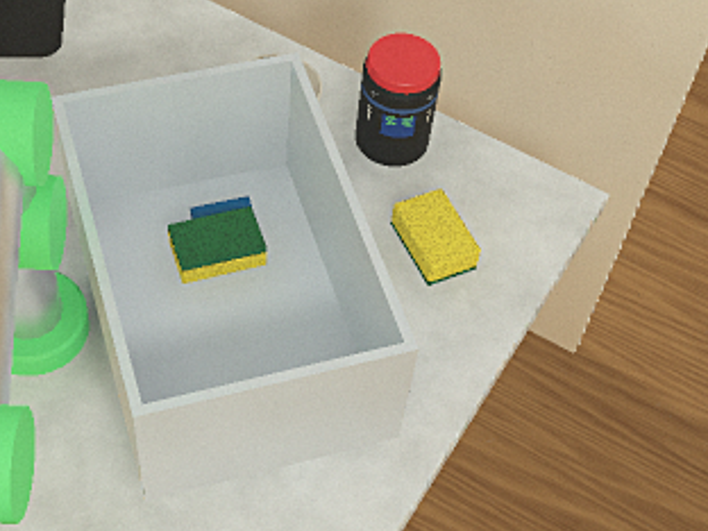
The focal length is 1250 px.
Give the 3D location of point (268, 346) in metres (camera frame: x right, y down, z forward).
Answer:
(-0.089, 0.084, 1.306)

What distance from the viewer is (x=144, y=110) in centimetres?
130.4

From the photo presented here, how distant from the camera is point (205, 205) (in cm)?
138.6

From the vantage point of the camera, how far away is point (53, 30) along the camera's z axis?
1537 mm

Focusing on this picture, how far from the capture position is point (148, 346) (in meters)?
1.294

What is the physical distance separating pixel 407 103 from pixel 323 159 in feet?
0.490

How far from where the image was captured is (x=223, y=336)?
1.308m

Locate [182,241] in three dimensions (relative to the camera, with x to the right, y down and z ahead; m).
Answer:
(-0.184, -0.025, 1.338)

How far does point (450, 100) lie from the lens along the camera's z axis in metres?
1.849

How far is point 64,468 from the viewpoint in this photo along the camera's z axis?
120.9 centimetres

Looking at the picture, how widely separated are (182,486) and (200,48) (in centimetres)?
59.9

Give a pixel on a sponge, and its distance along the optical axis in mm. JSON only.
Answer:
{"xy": [216, 243], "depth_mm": 1340}

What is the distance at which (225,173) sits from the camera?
1.430 meters

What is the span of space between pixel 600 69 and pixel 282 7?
0.512 metres

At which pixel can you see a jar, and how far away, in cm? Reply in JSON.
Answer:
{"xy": [398, 98], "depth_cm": 136.7}
